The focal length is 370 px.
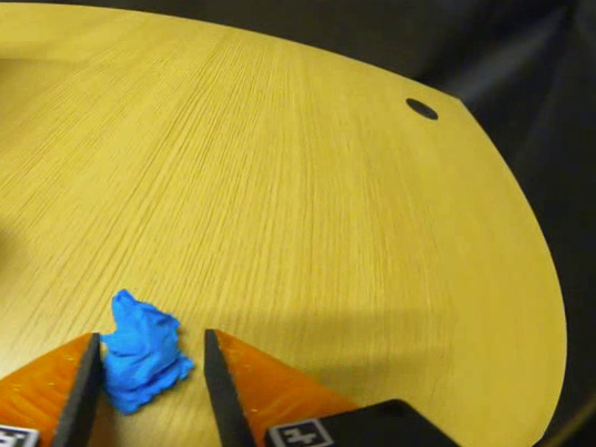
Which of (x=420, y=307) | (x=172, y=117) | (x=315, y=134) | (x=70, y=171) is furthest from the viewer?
(x=315, y=134)

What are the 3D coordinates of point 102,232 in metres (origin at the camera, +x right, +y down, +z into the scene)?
(-0.111, 0.008, 0.182)

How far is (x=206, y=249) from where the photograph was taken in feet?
0.671

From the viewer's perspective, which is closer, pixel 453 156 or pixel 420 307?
pixel 420 307

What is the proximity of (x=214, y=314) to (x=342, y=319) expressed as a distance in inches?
3.07

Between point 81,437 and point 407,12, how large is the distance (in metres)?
0.684

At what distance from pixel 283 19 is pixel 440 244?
0.466m

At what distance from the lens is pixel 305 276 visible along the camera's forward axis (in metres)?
0.220

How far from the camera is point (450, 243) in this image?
30.2 centimetres

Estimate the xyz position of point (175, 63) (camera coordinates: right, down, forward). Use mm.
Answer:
(-127, -207, 350)

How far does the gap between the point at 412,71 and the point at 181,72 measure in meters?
0.444

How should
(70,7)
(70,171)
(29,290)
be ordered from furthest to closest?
(70,7) → (70,171) → (29,290)

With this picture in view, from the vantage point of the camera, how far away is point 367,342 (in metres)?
0.206

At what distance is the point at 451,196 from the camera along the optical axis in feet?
1.167

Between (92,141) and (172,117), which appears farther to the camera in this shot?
(172,117)

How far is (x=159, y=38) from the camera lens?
392 mm

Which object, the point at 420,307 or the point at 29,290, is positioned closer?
the point at 29,290

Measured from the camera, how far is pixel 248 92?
0.352m

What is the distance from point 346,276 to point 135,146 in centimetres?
18.5

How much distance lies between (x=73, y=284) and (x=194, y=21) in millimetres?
530

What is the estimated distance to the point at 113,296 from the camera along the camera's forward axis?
161 millimetres

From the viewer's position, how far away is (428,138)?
0.434 metres

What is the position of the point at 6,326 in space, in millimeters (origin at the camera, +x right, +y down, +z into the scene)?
(-133, 65, 123)
